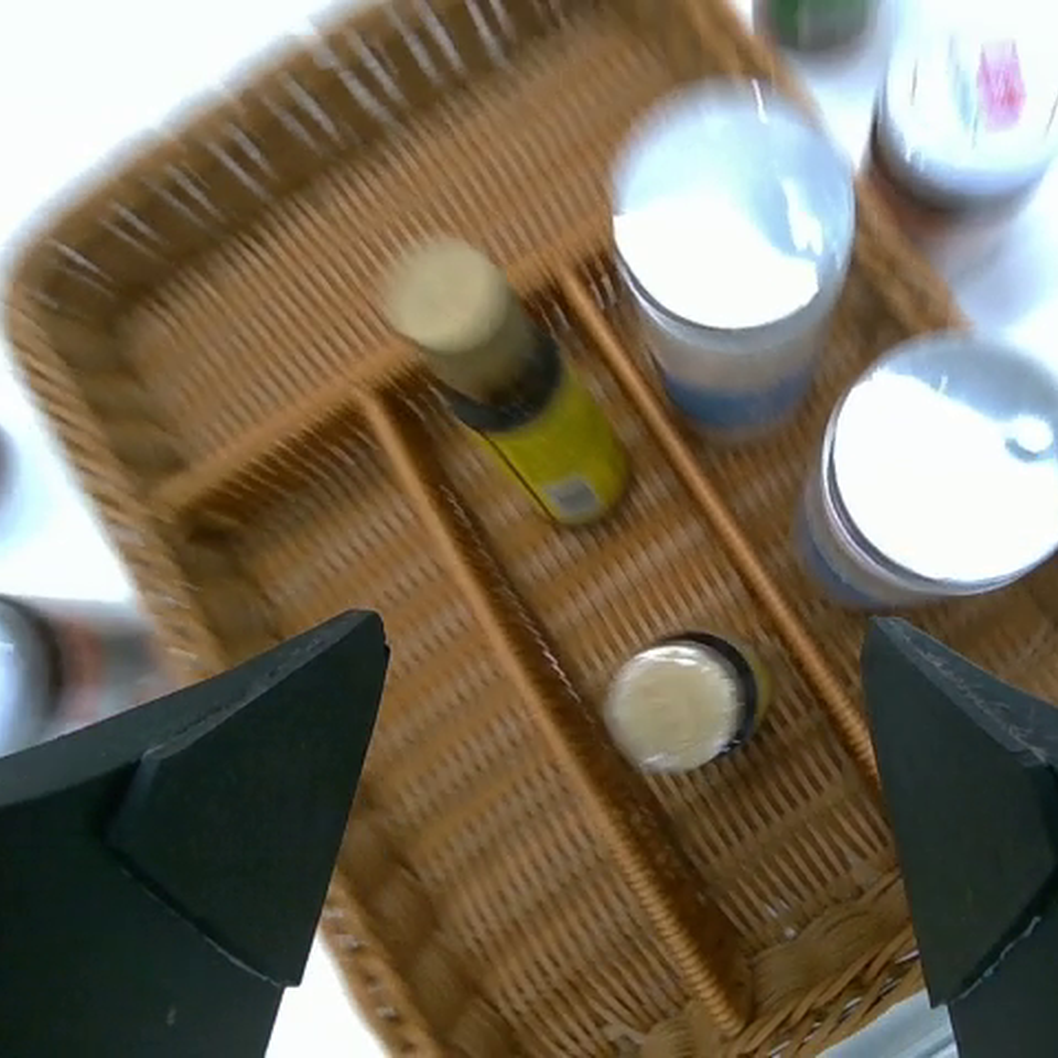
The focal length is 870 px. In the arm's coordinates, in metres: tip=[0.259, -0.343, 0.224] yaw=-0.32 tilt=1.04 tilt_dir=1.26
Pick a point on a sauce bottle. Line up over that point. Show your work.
Sauce bottle: pixel (505, 380)
Going straight down, the gripper lands at: (632, 644)
Gap right in the image ≈ -0.034 m
Gap up in the image ≈ 0.070 m
Image right, in the arm's axes = (cos(yaw), sin(yaw)) = (cos(-0.32), sin(-0.32)) = (0.949, -0.315)
Image up, in the arm's axes = (-sin(yaw), cos(yaw)) = (0.315, 0.949)
Move = gap right × image right + gap up × image up = -0.034 × (0.949, -0.315) + 0.070 × (0.315, 0.949) = (-0.010, 0.077) m
Target = tip + move = (0.259, -0.343) + (-0.010, 0.077) = (0.249, -0.266) m
Distance to move = √((-0.010)² + 0.077²) = 0.078 m
Lined up before moving (within 0.02 m)? 0.078 ≥ 0.02, so no
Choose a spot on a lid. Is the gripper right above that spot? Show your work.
Lid: pixel (732, 188)
Going straight down, the gripper lands at: (632, 644)
Gap right in the image ≈ 0.024 m
Gap up in the image ≈ 0.108 m
Image right, in the arm's axes = (cos(yaw), sin(yaw)) = (cos(-0.32), sin(-0.32)) = (0.949, -0.315)
Image up, in the arm's axes = (-sin(yaw), cos(yaw)) = (0.315, 0.949)
Move = gap right × image right + gap up × image up = 0.024 × (0.949, -0.315) + 0.108 × (0.315, 0.949) = (0.057, 0.095) m
Target = tip + move = (0.259, -0.343) + (0.057, 0.095) = (0.316, -0.248) m
Distance to move = √(0.057² + 0.095²) = 0.111 m
Lined up (within 0.02 m)? 0.111 ≥ 0.02, so no
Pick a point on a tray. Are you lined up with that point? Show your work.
Tray: pixel (536, 898)
Going straight down, the gripper lands at: (632, 644)
Gap right in the image ≈ -0.045 m
Gap up in the image ≈ -0.094 m
Image right, in the arm's axes = (cos(yaw), sin(yaw)) = (cos(-0.32), sin(-0.32)) = (0.949, -0.315)
Image up, in the arm's axes = (-sin(yaw), cos(yaw)) = (0.315, 0.949)
Move = gap right × image right + gap up × image up = -0.045 × (0.949, -0.315) + (-0.094) × (0.315, 0.949) = (-0.072, -0.075) m
Target = tip + move = (0.259, -0.343) + (-0.072, -0.075) = (0.187, -0.418) m
Distance to move = √((-0.072)² + (-0.075)²) = 0.104 m
Lined up (within 0.02 m)? 0.104 ≥ 0.02, so no
